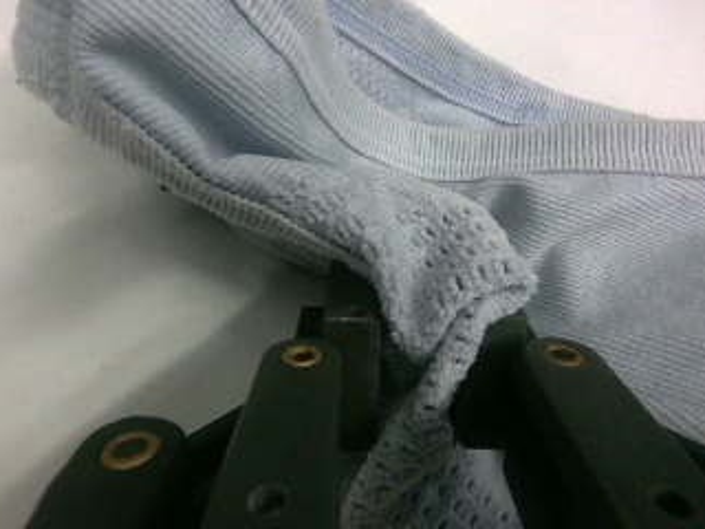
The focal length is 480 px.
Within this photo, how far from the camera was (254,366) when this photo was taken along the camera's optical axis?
0.103 meters

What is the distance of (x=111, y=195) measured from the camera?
11.1 cm

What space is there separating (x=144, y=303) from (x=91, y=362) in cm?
1.5

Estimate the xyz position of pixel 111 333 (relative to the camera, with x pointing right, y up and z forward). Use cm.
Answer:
(-4.9, -1.4, 9.8)

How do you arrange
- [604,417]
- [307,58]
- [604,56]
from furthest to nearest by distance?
[604,56] → [307,58] → [604,417]

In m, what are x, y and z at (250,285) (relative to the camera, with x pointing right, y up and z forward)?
(-0.022, -0.004, 0.101)

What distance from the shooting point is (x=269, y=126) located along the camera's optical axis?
0.103 metres

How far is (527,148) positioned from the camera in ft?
0.448

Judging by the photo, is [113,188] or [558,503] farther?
[113,188]

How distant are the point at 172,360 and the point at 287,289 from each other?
29 mm

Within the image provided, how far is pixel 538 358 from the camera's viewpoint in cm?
7.3

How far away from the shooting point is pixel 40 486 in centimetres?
8.4

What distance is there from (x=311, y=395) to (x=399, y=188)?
4.6cm

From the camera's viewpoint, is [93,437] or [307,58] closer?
[93,437]

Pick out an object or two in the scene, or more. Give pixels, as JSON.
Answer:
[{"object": "garment", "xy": [609, 241]}]

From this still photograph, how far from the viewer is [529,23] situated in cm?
19.5

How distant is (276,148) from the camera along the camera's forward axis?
107 mm

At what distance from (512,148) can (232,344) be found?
0.094m
